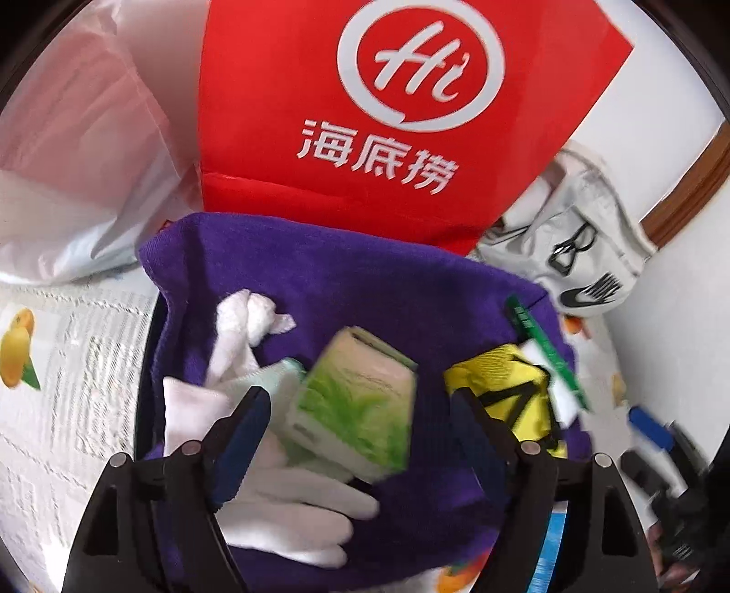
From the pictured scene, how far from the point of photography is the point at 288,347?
166mm

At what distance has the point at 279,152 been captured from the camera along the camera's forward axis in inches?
5.52

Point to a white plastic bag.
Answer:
[78,151]

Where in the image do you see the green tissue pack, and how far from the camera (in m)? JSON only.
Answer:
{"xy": [356, 402], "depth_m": 0.123}

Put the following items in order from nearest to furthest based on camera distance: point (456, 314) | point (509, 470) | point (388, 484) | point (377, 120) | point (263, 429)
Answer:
1. point (509, 470)
2. point (263, 429)
3. point (377, 120)
4. point (388, 484)
5. point (456, 314)

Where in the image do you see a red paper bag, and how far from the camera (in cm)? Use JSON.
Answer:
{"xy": [388, 114], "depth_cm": 12.0}

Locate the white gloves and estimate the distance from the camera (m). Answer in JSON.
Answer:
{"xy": [292, 497], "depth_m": 0.098}

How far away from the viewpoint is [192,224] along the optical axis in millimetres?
144

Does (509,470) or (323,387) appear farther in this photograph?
(323,387)

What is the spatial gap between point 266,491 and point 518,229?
28.5 cm

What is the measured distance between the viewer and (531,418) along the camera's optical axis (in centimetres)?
16.3

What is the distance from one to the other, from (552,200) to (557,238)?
0.041m

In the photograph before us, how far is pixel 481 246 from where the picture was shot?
282 millimetres

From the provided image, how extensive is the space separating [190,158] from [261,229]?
0.085 m

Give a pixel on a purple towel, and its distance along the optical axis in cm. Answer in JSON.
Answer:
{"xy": [347, 292], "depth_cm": 19.5}

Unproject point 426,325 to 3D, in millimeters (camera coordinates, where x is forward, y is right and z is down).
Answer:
(212, 51, 7)

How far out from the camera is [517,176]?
0.506ft

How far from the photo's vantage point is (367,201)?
0.578 feet

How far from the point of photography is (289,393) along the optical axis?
136 mm

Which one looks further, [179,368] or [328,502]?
[179,368]

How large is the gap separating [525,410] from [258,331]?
0.602ft

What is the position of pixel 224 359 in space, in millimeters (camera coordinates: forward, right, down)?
(132, -70, 22)
